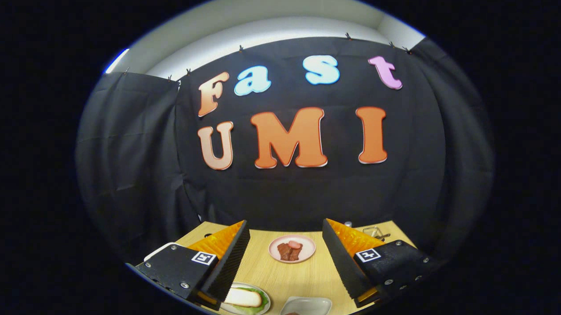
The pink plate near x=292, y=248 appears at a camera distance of 45.9 cm.
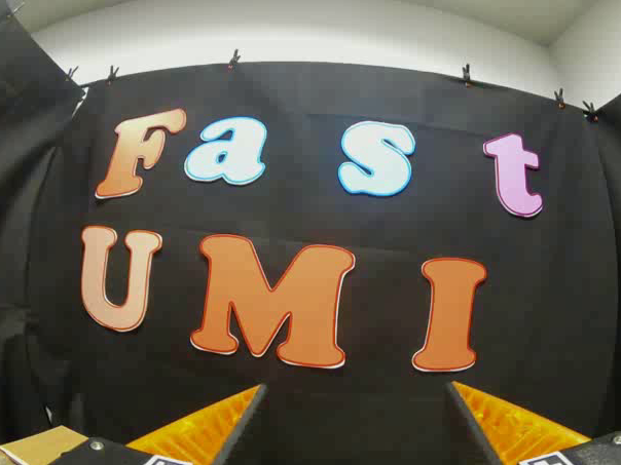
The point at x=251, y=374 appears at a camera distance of 67.8 cm.
